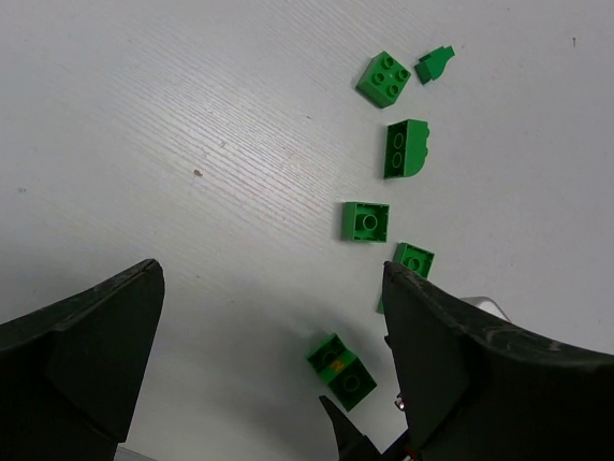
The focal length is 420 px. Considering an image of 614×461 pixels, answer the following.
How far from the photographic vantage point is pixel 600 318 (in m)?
0.48

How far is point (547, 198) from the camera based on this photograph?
441 mm

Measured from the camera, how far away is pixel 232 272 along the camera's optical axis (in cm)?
33.1

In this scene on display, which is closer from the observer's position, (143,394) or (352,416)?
(143,394)

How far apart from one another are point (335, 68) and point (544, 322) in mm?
336

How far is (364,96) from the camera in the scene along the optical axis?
0.36 metres

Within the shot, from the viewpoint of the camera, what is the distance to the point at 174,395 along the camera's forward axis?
0.32m

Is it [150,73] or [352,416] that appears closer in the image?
[150,73]

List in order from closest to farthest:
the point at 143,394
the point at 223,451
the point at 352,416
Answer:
the point at 143,394
the point at 223,451
the point at 352,416

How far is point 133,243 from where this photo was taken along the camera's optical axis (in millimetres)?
304

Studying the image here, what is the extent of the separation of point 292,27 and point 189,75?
0.09 m

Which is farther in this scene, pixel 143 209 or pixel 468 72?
pixel 468 72

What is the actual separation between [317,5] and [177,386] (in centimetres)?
32.4

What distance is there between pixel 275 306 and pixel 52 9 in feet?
0.89

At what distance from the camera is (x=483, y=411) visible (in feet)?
0.24

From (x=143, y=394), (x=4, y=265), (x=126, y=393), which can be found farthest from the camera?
(x=143, y=394)

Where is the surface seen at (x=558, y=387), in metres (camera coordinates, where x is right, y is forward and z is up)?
(0.031, 0.054, -0.019)

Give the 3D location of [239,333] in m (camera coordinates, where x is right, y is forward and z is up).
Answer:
(-0.054, 0.337, -0.082)

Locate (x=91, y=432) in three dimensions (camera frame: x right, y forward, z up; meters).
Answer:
(-0.050, 0.096, -0.047)

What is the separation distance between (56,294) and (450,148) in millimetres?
350

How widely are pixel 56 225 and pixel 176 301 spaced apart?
0.10 meters

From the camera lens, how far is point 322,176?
0.35 meters

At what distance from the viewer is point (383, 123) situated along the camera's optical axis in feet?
1.21
